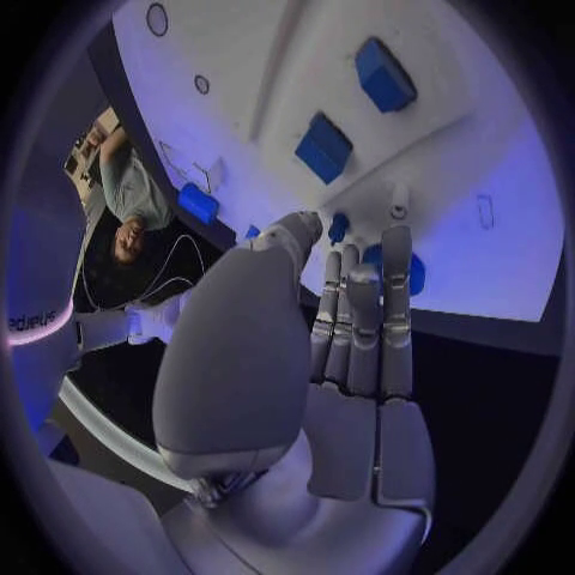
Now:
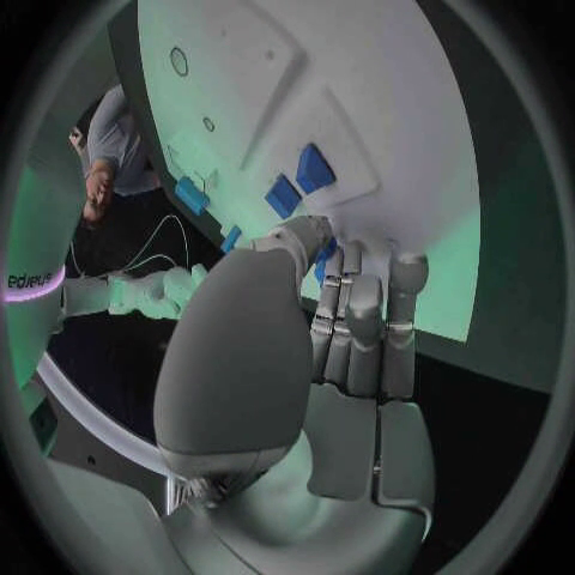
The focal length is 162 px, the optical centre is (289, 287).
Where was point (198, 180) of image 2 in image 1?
[200, 176]
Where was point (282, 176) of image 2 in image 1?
[319, 116]
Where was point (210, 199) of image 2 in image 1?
[219, 202]
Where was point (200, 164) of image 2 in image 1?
[200, 152]
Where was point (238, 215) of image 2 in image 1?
[256, 209]
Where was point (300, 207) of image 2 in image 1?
[346, 167]
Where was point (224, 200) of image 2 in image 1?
[235, 197]
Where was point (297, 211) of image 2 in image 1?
[341, 175]
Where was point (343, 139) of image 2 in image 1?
[419, 32]
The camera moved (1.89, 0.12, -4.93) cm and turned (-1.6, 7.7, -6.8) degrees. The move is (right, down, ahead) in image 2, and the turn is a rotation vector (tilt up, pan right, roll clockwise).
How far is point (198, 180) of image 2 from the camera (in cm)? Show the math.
Match in image 1: (200, 176)
Lens distortion: too large to triangulate
Estimated depth: about 17.0 cm
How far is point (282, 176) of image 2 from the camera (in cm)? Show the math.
Match in image 1: (319, 116)
Lens distortion: too large to triangulate
Estimated depth: about 10.9 cm
